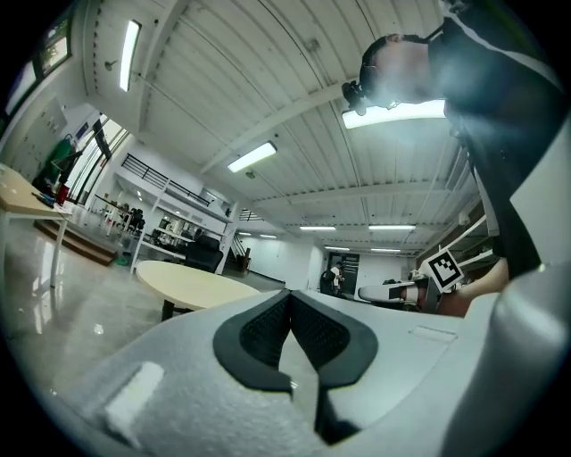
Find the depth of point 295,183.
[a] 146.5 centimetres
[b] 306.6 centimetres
[b] 306.6 centimetres
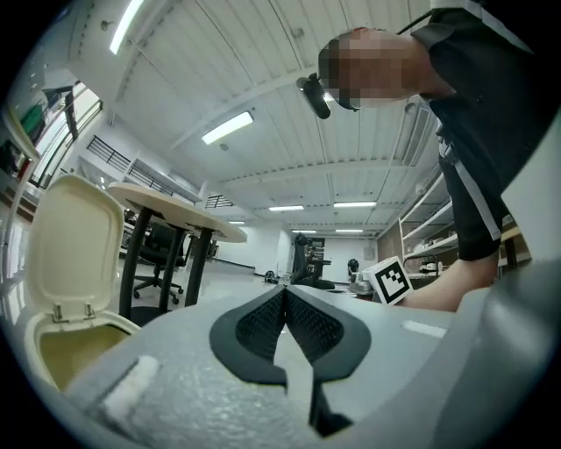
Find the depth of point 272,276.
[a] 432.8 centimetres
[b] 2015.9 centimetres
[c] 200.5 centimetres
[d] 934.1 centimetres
[a] 432.8 centimetres
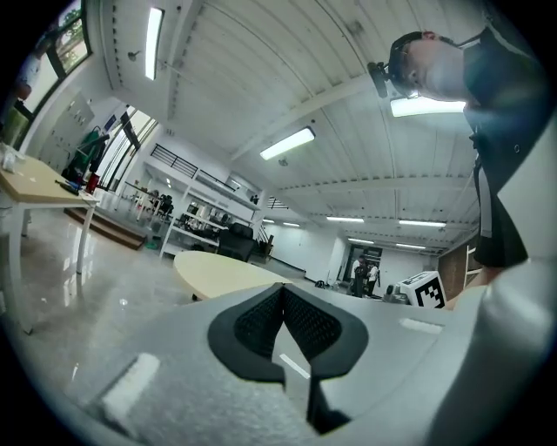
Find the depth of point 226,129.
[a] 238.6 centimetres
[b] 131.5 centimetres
[a] 238.6 centimetres
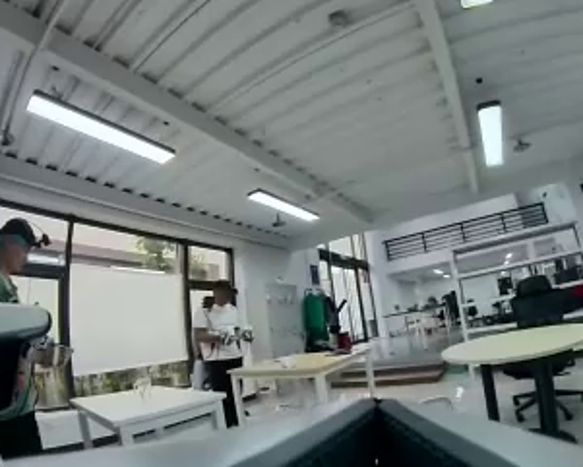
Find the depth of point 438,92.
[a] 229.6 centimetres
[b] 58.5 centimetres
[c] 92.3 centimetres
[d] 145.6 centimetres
[a] 229.6 centimetres
